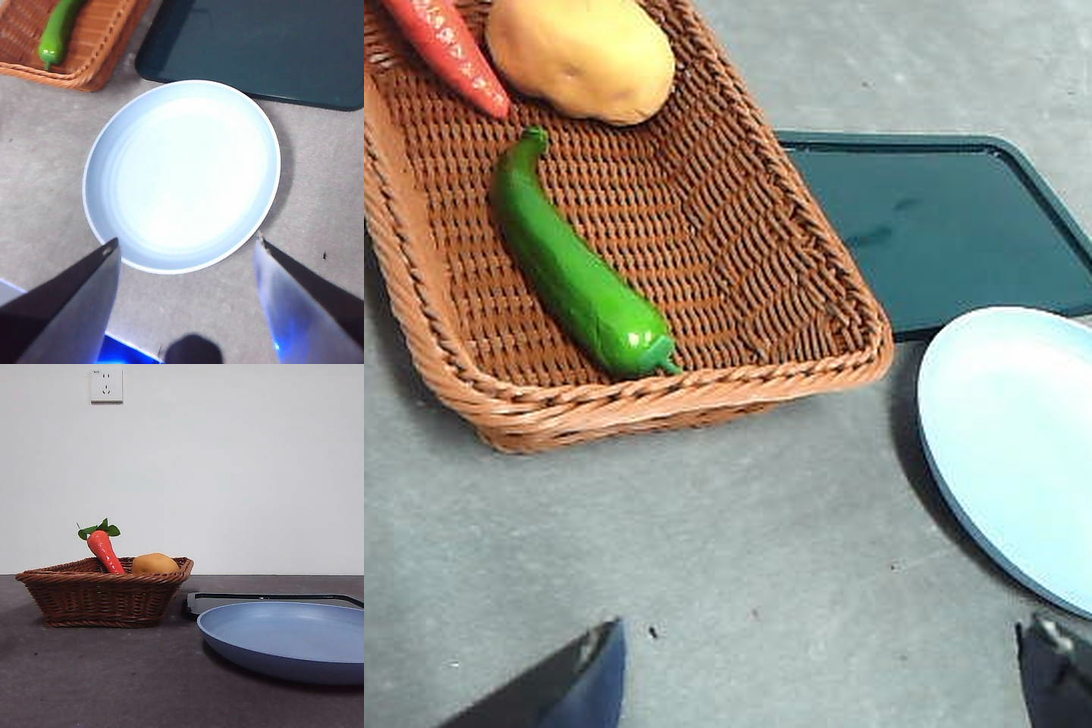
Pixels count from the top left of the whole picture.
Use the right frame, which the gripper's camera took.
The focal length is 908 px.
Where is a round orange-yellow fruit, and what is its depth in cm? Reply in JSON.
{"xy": [581, 47], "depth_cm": 43.7}
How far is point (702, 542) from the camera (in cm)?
37.5
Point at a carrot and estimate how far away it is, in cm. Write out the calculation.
Pixel: (440, 40)
Endpoints: (423, 58), (466, 25)
Apparent size = √((466 - 423)² + (58 - 25)²) = 54 px
Actual size ≈ 2.5 cm
Depth = focal length · actual size / apparent size = 908 · 2.5 / 54 = 42.0 cm
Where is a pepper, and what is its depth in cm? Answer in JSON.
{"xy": [575, 262], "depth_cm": 37.7}
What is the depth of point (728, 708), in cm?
33.7
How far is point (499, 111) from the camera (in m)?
0.45
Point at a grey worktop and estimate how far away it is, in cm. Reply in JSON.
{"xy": [774, 622], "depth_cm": 36.7}
